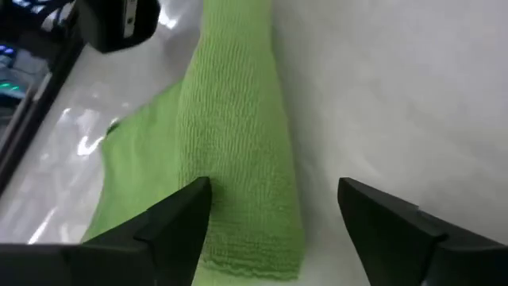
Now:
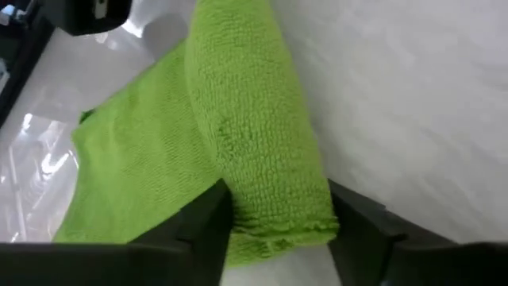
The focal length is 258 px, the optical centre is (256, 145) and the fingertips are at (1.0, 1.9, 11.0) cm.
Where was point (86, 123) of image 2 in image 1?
[112, 135]
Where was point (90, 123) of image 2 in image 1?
[116, 135]
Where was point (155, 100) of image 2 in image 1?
[170, 123]
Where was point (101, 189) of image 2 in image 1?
[122, 198]
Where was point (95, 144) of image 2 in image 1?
[119, 155]
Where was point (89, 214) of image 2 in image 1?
[110, 218]
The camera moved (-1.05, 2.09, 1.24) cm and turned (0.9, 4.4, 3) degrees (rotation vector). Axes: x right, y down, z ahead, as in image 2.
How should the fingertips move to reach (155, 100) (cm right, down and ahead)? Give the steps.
Same point in image 1: (170, 123)
Lens distortion: small
With the camera's turn undone = (170, 123) rotated by (-0.9, -4.4, -3) degrees = (147, 132)
Disparity in y = 132 - 100 = 32 px
Pixels from centre = 132 - 145 = -13 px
Depth = (focal length * move down - pixels from centre * move ahead) / disparity = (258 * 2.09 - (-13) * 1.24) / 32 = (539.22 - (-16.12)) / 32 = 555.34 / 32 = 17.4 cm
Right of the camera = (x - centre x) * depth / focal length = (155 - 256) * 17.4 / 258 = -6.8 cm
Down from the camera = (y - centre y) * depth / focal length = (100 - 145) * 17.4 / 258 = -3.0 cm
Offset = (right, down, depth) - fingertips = (-6.8, -3.0, 17.4) - (1.0, 1.9, 11.0) = (-7.8, -4.9, 6.4) cm
If I closed now, would that point be between the fingertips? no
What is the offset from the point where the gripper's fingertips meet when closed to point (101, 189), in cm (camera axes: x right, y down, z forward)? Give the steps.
Same point in image 1: (122, 198)
Lens distortion: small
With the camera's turn undone = (122, 198) rotated by (-0.9, -4.4, -3) degrees = (98, 213)
Disparity in y = 213 - 189 = 24 px
Pixels from centre = 213 - 145 = 68 px
Depth = (focal length * move down - pixels from centre * move ahead) / disparity = (258 * 2.09 - 68 * 1.24) / 24 = (539.22 - 84.32) / 24 = 454.9 / 24 = 19.0 cm
Right of the camera = (x - centre x) * depth / focal length = (101 - 256) * 19.0 / 258 = -11.4 cm
Down from the camera = (y - centre y) * depth / focal length = (189 - 145) * 19.0 / 258 = 3.2 cm
Offset = (right, down, depth) - fingertips = (-11.4, 3.2, 19.0) - (1.0, 1.9, 11.0) = (-12.4, 1.3, 8.0) cm
If I closed now, would that point be between the fingertips? no
